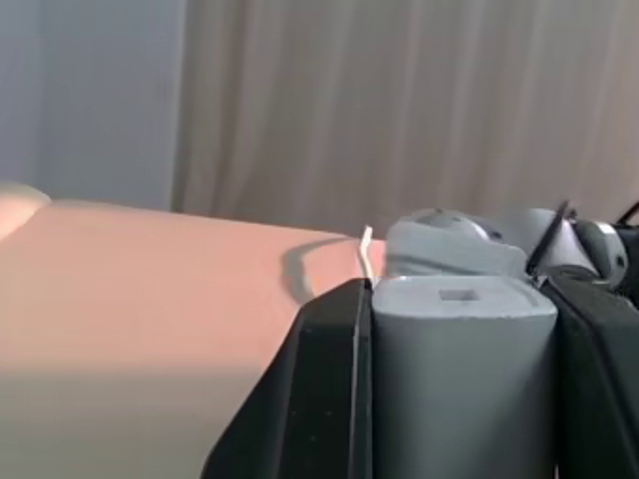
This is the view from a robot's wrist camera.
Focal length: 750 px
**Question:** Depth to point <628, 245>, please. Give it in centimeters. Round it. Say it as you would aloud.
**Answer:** thirty-six centimetres

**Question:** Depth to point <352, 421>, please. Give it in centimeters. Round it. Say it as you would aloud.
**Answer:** seven centimetres

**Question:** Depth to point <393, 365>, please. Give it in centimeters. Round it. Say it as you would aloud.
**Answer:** eight centimetres

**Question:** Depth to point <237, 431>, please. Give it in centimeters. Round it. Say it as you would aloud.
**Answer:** seven centimetres

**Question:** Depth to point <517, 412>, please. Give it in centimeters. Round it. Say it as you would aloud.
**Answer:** eight centimetres

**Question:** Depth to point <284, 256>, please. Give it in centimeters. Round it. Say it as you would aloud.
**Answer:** sixty-six centimetres

